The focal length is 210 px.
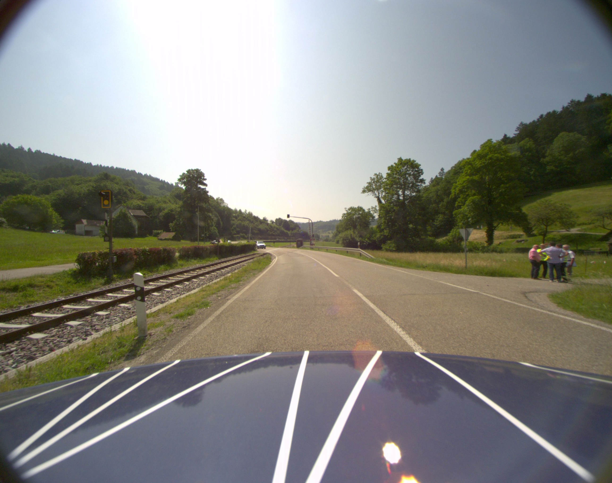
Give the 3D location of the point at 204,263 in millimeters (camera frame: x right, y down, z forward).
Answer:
(-8620, 1598, 18002)

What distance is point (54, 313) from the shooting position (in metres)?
5.83

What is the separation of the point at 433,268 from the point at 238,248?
77.2ft

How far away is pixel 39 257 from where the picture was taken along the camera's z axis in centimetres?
1722

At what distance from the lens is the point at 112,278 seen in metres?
10.4

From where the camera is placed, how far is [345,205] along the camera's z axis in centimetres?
6173

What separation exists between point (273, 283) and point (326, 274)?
8.44 feet

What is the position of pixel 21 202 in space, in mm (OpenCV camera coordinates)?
(-87830, -12713, 66060)

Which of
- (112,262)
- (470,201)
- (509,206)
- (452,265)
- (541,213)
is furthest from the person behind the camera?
(541,213)

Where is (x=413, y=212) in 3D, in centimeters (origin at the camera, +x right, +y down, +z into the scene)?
(2022, -604, 4078)

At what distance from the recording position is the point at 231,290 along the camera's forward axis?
7.79 m

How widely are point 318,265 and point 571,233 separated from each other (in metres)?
61.1

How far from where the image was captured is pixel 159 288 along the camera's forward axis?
356 inches

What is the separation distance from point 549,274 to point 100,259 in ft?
70.6

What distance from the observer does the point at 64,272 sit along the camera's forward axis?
31.9ft

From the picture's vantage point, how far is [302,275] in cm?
1058

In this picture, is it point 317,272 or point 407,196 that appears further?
point 407,196

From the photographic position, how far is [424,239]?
126 ft

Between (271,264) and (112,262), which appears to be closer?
(112,262)

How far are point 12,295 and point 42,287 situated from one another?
0.83 meters

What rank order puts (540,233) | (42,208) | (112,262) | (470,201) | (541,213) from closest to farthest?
1. (112,262)
2. (470,201)
3. (541,213)
4. (540,233)
5. (42,208)

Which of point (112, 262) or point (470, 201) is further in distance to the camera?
point (470, 201)

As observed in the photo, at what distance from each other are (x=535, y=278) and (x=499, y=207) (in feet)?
140
